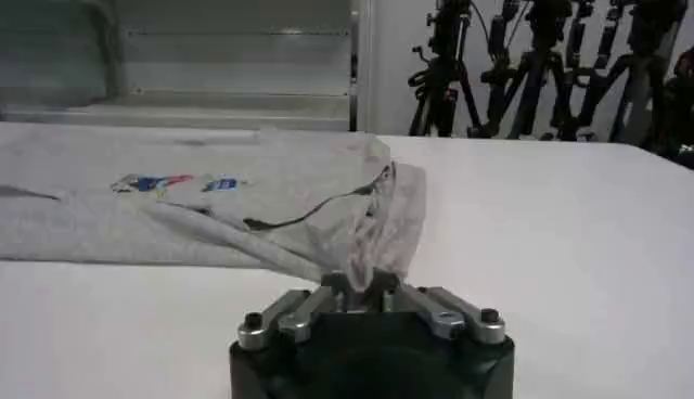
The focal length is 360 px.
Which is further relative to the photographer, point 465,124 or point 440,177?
point 465,124

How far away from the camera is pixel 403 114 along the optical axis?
53.24 inches

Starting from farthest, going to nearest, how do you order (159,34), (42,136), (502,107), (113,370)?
(159,34)
(502,107)
(42,136)
(113,370)

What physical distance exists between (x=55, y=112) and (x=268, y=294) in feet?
4.061

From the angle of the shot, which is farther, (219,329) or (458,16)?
(458,16)

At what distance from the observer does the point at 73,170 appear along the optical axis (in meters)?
0.421

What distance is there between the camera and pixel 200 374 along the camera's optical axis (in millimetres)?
170

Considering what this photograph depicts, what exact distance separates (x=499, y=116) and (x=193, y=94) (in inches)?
41.16

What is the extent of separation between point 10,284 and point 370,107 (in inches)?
47.18

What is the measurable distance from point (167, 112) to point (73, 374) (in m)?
1.046

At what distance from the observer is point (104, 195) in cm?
32.9

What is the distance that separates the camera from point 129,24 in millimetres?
1264

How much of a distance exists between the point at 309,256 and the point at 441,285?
0.093m

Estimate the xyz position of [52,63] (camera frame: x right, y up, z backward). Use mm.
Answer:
(-909, 434, -1080)

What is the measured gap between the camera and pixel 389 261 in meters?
0.246

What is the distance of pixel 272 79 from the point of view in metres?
1.291

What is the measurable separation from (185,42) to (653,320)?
1.462 meters

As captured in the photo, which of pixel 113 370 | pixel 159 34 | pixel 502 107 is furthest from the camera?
pixel 159 34

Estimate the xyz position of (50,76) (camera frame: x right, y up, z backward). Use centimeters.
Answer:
(-91.0, 39.2, -107.4)

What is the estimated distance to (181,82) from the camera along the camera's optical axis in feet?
4.363

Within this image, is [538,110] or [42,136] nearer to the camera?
[42,136]

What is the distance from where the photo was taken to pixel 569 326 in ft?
0.660

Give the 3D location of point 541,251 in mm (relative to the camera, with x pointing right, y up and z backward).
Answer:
(145, -34, -272)
